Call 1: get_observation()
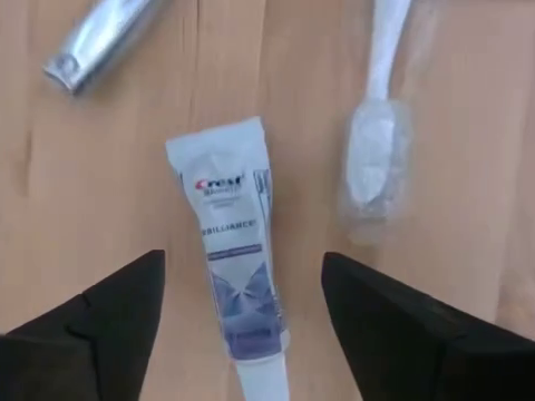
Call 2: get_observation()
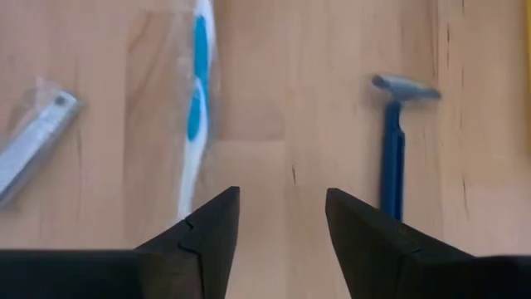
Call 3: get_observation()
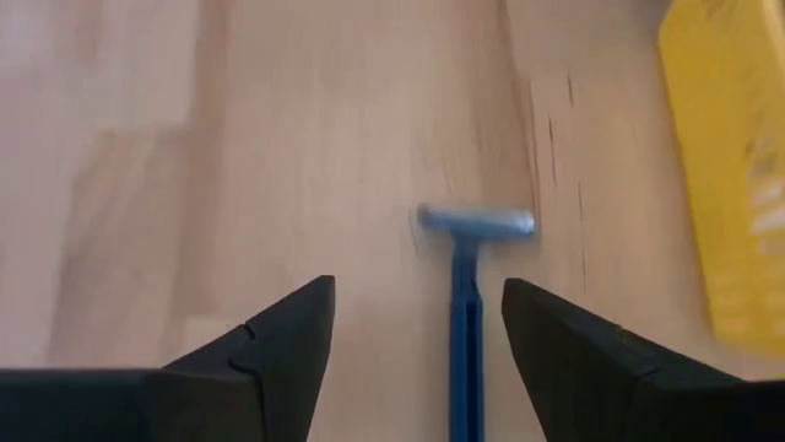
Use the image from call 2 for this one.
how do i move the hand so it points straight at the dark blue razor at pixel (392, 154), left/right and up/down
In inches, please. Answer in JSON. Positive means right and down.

{"right_in": 2.4, "down_in": 0.0}

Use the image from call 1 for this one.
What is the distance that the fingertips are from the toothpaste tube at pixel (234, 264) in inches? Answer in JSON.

{"value_in": 0.3}

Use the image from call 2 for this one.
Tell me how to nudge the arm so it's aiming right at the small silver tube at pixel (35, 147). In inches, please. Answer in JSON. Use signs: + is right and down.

{"right_in": -5.2, "down_in": -0.3}

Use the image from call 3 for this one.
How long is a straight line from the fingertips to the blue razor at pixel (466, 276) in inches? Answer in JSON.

{"value_in": 1.5}

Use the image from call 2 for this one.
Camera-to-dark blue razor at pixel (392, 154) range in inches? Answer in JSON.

{"value_in": 5.9}

